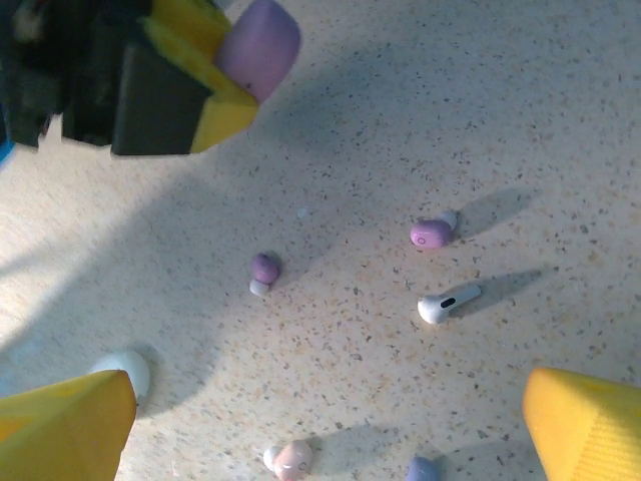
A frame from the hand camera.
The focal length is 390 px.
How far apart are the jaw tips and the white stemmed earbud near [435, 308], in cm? Approximately 12.0 cm.
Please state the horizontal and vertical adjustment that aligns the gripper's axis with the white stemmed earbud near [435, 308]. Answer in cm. Right: 5.6 cm and down: 4.5 cm.
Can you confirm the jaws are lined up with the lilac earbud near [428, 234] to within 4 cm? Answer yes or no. No.
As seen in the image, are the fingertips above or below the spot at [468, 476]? Above.
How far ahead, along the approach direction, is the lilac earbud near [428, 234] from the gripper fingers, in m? Approximately 0.129 m.
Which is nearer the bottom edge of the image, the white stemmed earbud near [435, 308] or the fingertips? The fingertips.
